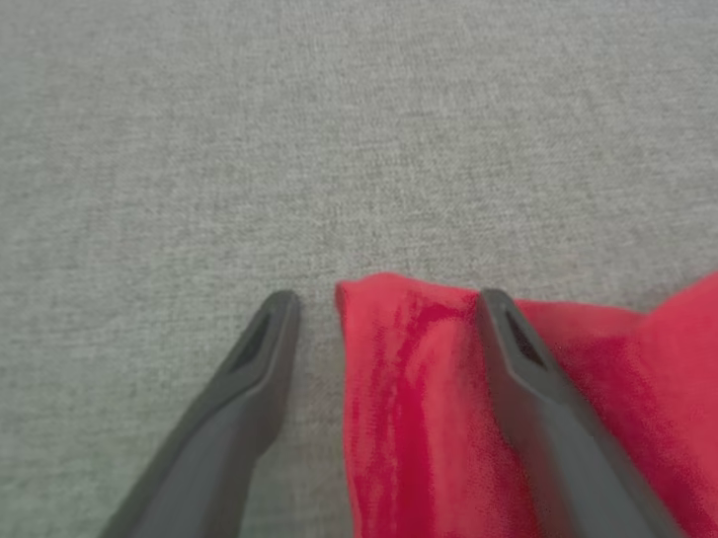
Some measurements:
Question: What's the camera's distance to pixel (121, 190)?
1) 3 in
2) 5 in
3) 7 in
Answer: 2

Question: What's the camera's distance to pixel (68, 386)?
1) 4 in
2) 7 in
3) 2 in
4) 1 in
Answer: 1

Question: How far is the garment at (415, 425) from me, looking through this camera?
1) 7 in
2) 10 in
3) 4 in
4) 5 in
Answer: 3

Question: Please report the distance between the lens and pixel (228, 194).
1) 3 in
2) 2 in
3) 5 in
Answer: 3

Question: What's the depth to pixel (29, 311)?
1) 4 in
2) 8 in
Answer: 1

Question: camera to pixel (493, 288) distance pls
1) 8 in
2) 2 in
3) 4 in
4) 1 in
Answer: 3

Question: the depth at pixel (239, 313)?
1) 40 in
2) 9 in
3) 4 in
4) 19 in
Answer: 3

